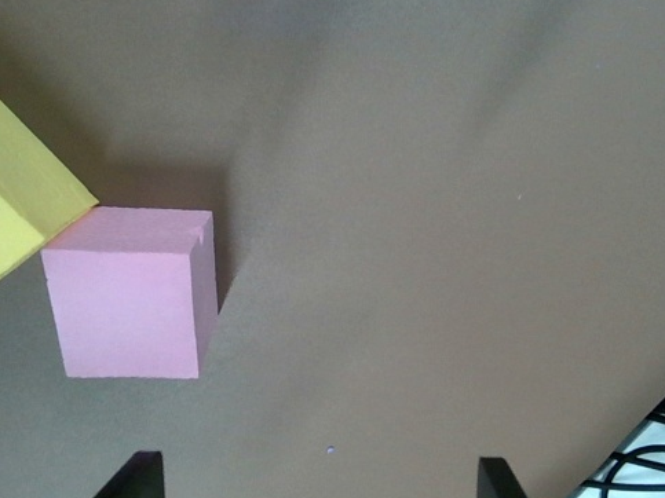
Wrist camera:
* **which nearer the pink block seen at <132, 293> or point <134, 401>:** pink block seen at <132, 293>
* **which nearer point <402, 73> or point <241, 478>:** point <402, 73>
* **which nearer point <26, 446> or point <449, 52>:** point <449, 52>
